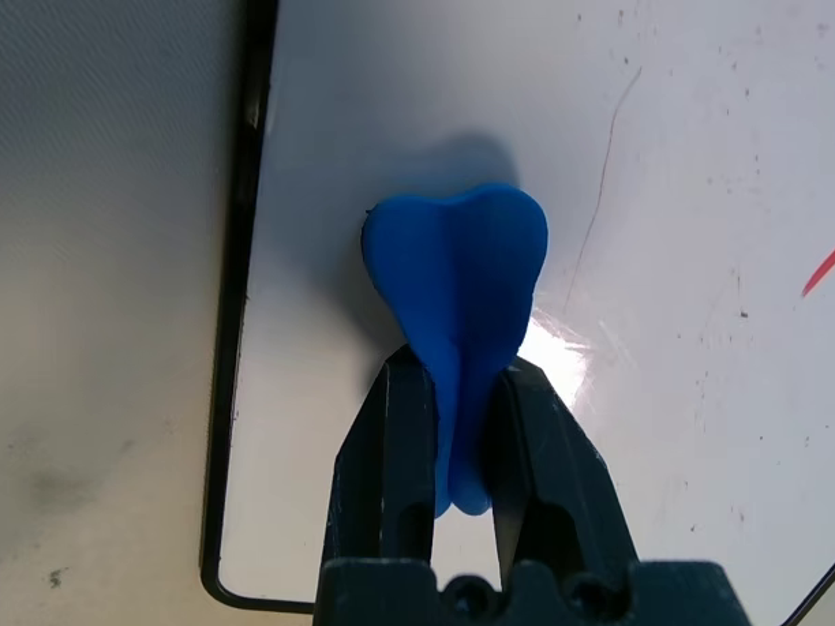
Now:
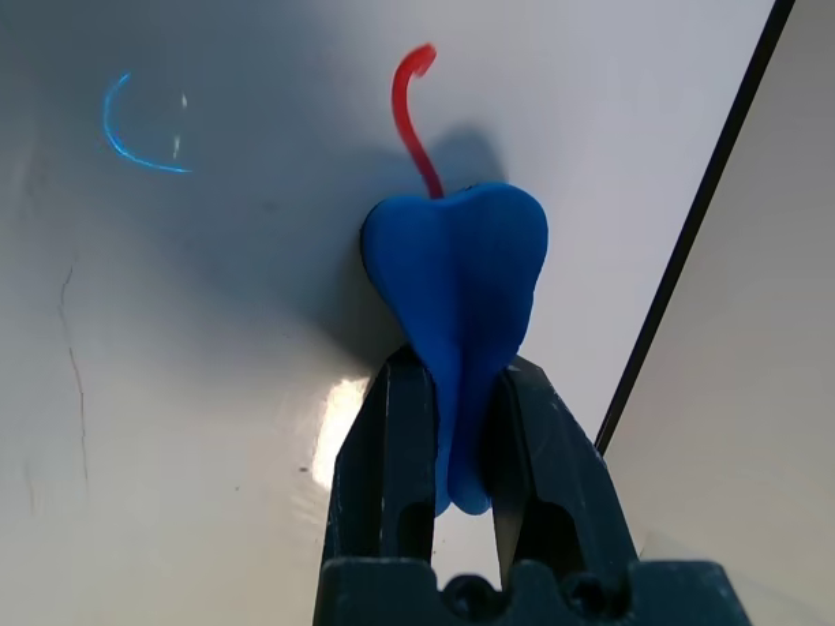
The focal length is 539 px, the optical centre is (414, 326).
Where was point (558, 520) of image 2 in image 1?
on the gripper
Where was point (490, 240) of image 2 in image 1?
moved
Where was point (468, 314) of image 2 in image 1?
moved
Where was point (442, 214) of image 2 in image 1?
moved
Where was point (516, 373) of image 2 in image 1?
on the gripper
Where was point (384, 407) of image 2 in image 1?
on the gripper
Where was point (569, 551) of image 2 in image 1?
on the gripper
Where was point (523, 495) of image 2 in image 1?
on the gripper
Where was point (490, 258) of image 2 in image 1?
moved
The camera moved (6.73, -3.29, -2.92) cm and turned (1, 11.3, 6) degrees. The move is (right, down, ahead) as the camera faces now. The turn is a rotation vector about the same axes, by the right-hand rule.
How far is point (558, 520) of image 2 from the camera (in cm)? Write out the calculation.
In image 1: it moves with the camera, so can't triangulate
Estimated depth ≈ 8.1 cm
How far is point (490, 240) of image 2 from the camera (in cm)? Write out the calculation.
In image 1: it moved, so can't triangulate
Estimated depth ≈ 10.3 cm
